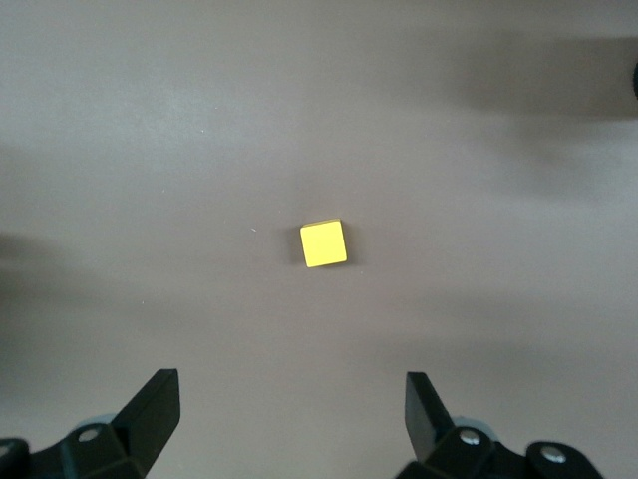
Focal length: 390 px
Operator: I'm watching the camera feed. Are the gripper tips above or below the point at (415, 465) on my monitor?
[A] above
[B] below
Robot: A
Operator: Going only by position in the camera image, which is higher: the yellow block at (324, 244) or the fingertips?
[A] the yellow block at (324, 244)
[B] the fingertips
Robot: A
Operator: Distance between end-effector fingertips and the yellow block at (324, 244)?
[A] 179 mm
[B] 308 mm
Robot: B
